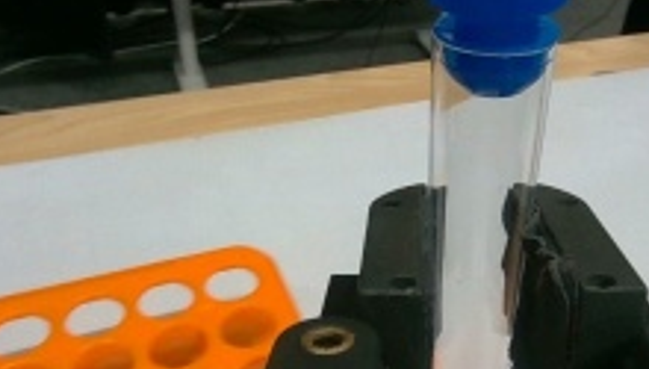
Can you tell me whether point (564,125) or point (261,48) is closer to the camera? Answer: point (564,125)
Depth to point (116,69), please. A rough figure will do. Answer: 1887 millimetres
Which is nearer to us in this shot, point (502,110) or point (57,28)? Answer: point (502,110)
From where this photo was taken, how far away is point (69,166)? A rough figure will do. Answer: 377 millimetres
What's the z-distance of point (231,199) from the camera? A rough figure will do. Answer: 354 millimetres
Please determine how far apart point (116,69) and point (231,199) are. A rough figure will do. Answer: 1649 millimetres
What is the distance between point (502,110) and point (564,125), measured point to point? A rough figure will do. Answer: 391 millimetres
